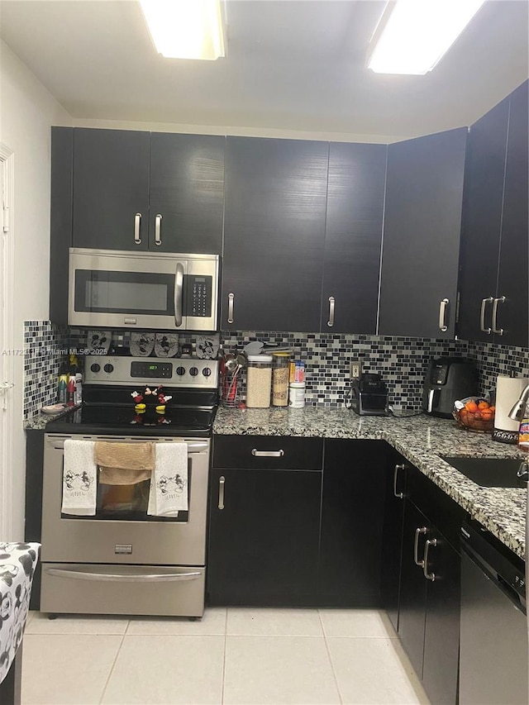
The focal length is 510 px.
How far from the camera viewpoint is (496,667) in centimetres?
131

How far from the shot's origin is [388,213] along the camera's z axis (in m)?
2.63

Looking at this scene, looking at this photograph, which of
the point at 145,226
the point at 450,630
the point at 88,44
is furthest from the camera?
the point at 145,226

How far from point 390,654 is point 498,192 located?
1997 millimetres

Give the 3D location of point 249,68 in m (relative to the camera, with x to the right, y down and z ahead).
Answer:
(-0.07, -1.25, 2.22)

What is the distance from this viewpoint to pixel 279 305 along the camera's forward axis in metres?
2.66

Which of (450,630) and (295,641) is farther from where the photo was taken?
(295,641)

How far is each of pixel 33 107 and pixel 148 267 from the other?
886 mm

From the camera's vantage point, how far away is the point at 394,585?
2248 mm

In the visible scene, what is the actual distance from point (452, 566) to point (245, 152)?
208 cm

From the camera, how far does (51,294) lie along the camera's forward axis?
103 inches

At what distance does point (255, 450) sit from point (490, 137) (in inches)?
67.5

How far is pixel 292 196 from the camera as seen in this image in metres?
2.62

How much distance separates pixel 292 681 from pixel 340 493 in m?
0.79

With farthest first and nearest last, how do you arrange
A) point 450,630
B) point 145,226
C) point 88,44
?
point 145,226
point 88,44
point 450,630

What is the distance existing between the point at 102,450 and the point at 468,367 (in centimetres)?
190

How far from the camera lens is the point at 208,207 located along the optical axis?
261 centimetres

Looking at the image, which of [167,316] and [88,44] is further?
[167,316]

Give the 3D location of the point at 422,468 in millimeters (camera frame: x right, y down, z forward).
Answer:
(587, 429, 1882)

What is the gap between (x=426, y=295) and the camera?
2.54 meters

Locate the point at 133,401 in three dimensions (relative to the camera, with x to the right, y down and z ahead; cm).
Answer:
(-72, 27, 280)

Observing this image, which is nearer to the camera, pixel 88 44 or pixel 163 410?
pixel 88 44

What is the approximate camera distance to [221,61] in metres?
2.18
